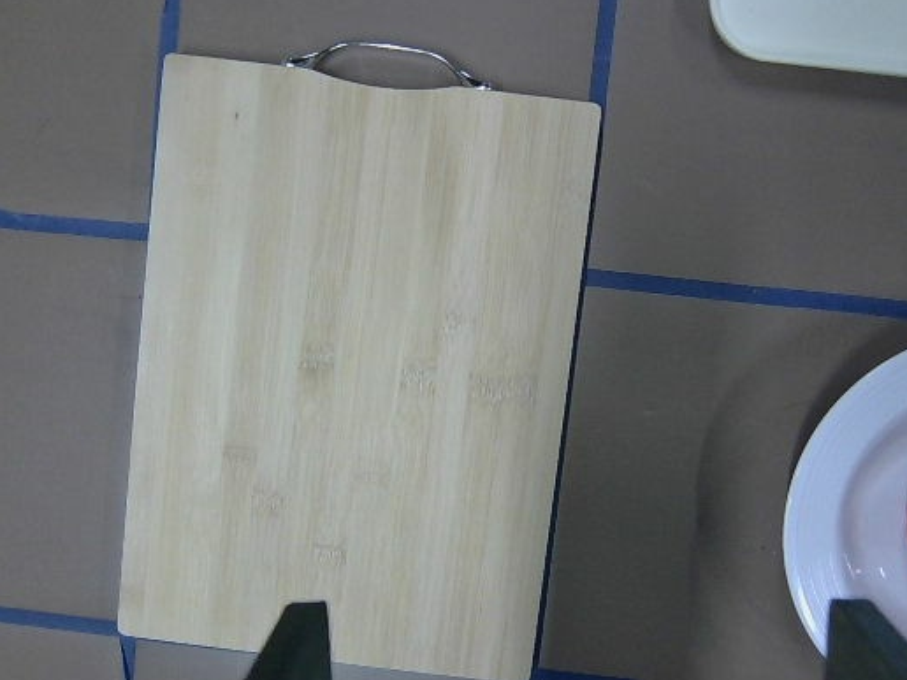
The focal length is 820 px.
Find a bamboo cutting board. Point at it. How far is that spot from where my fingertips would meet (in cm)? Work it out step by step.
Where the fingertips would meet: at (570, 622), depth: about 16.0 cm
Bamboo cutting board: at (368, 248), depth: about 45.4 cm
Ahead = object depth - fingertip depth = 45.4 - 16.0 = 29.4 cm
Right of the fingertips: about -9.0 cm
Down from the fingertips: about -10.3 cm
Total distance = sqrt(ahead^2 + right^2 + down^2) = sqrt(29.4^2 + (-9.0)^2 + (-10.3)^2) = 32.4 cm
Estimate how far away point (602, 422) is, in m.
0.474
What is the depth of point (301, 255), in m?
0.455
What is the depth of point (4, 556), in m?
0.488
